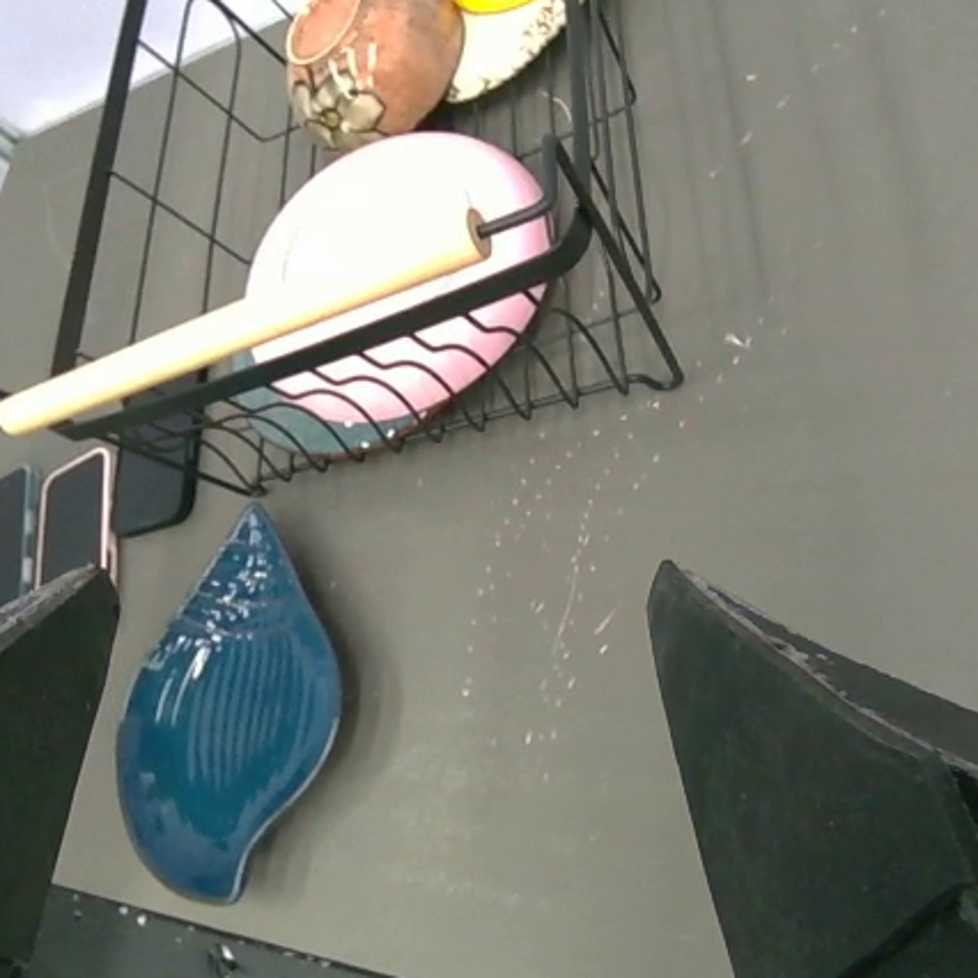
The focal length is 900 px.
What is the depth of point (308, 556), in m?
0.544
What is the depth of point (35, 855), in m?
0.117
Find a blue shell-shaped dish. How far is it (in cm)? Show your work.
Pixel: (228, 731)
Edges: (143, 856), (307, 599)
Size in the image = sqrt((307 - 143)^2 + (856 - 599)^2) = 305 px
Physical size: about 16.5 cm
Depth = focal length * physical size / size in the image = 900 * 16.5 / 305 = 48.7 cm
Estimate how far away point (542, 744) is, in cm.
42.3
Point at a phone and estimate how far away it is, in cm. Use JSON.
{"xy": [74, 531], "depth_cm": 66.2}
